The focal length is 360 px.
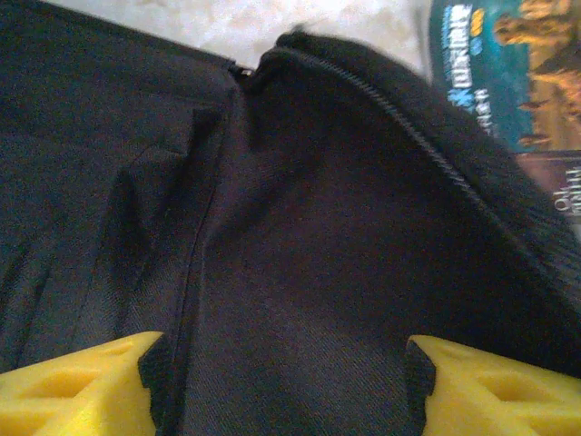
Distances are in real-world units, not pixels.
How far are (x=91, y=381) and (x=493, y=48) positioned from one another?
43.4cm

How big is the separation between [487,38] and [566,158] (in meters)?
0.148

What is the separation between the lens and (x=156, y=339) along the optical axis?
85 mm

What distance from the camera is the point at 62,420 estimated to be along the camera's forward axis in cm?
5.5

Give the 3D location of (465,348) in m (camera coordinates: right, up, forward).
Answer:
(0.042, -0.029, 0.082)

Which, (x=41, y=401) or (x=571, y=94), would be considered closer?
(x=41, y=401)

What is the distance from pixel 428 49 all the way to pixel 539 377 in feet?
1.184

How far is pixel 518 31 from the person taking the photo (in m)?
0.359

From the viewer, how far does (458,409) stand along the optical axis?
6.7 centimetres

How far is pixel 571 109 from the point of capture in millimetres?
370

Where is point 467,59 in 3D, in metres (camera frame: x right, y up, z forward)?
(0.184, 0.162, 0.355)

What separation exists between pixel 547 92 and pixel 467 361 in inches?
16.07

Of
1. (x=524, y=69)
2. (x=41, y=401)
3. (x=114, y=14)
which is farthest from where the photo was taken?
(x=524, y=69)

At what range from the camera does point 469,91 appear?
0.355m

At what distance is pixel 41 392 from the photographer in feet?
0.219

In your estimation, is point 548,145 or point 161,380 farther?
point 548,145

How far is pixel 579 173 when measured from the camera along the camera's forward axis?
36.5cm

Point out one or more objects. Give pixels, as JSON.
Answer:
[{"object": "student bag", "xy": [300, 255]}]
